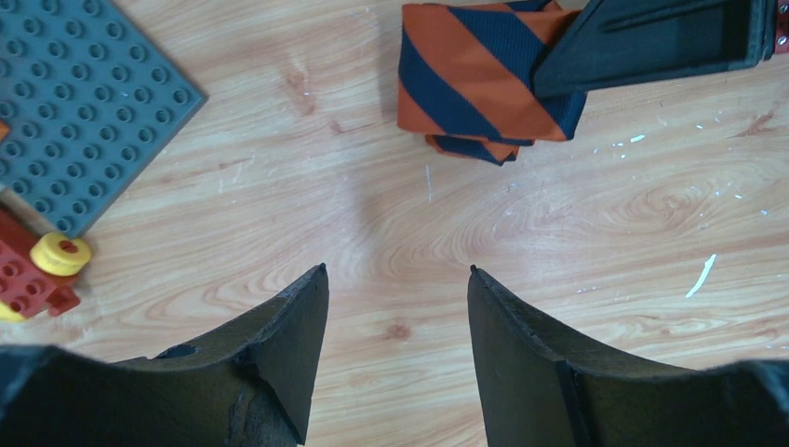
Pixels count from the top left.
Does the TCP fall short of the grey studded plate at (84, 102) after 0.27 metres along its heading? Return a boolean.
false

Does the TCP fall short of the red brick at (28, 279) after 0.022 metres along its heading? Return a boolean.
true

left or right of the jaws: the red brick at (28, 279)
left

